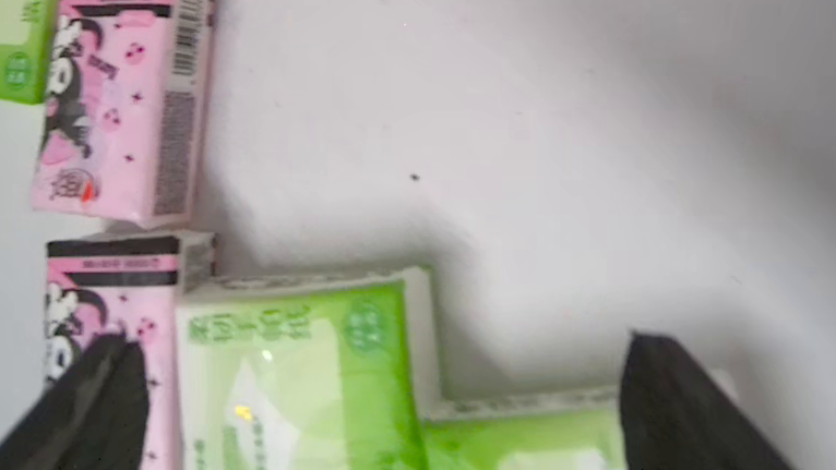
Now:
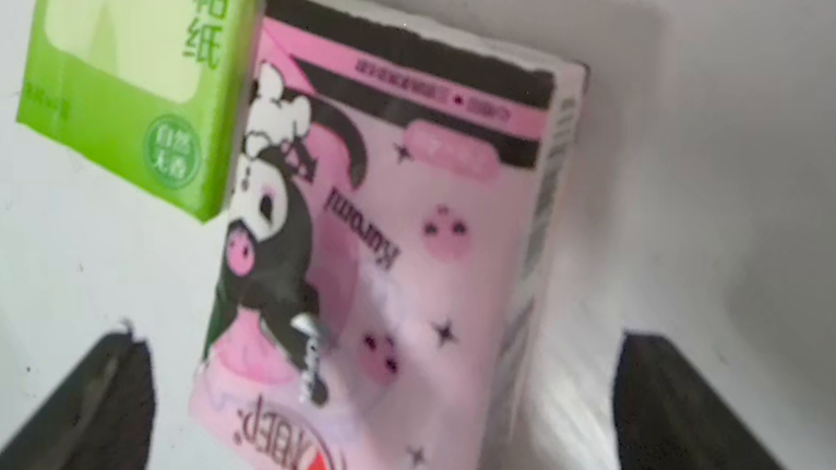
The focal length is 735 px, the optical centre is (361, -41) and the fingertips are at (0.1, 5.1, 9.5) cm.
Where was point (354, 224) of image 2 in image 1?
[98, 66]
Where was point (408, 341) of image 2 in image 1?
[123, 107]
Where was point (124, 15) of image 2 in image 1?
out of view
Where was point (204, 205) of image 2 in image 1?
[35, 95]
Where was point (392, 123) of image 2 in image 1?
[112, 16]
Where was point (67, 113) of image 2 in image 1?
out of view
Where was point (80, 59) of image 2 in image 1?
out of view
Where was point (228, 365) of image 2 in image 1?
[46, 163]
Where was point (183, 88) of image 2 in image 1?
[22, 37]
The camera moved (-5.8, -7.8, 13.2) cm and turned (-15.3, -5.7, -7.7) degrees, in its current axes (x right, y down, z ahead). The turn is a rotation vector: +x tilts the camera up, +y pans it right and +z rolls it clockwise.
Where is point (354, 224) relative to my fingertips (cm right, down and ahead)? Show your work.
In image 1: (98, 66)
Lens distortion: small
Corrected for the turn = (98, 66) rotated by (15.3, 5.7, 7.7) degrees = (179, -162)
Shift in y = -162 - 224 = -386 px
Pixels from centre = -162 - (-41) = -121 px
Depth = (focal length · move down - pixels from centre · move ahead) / shift = (735 · (-7.8) - (-121) · 13.2) / (-386) = (-5733 - (-1597.2)) / (-386) = -4135.8 / (-386) = 10.7 cm
Right of the camera ≈ -0.1 cm
Down from the camera ≈ 3.6 cm
From the fingertips = (right, down, depth) - fingertips = (-0.1, 3.6, 10.7) - (0.1, 5.1, 9.5) = (-0.2, -1.5, 1.2) cm
If I closed now, would that point be between the fingertips? no
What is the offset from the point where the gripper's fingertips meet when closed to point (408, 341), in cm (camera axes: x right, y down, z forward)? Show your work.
In image 1: (123, 107)
Lens distortion: small
Corrected for the turn = (123, 107) rotated by (15.3, 5.7, 7.7) degrees = (200, -119)
Shift in y = -119 - 341 = -460 px
Pixels from centre = -119 - (-41) = -78 px
Depth = (focal length · move down - pixels from centre · move ahead) / shift = (735 · (-7.8) - (-78) · 13.2) / (-460) = (-5733 - (-1029.6)) / (-460) = -4703.4 / (-460) = 10.2 cm
Right of the camera ≈ 0.7 cm
Down from the camera ≈ 5.0 cm
From the fingertips = (right, down, depth) - fingertips = (0.7, 5.0, 10.2) - (0.1, 5.1, 9.5) = (0.6, -0.1, 0.7) cm
If I closed now, would that point be between the fingertips? maybe
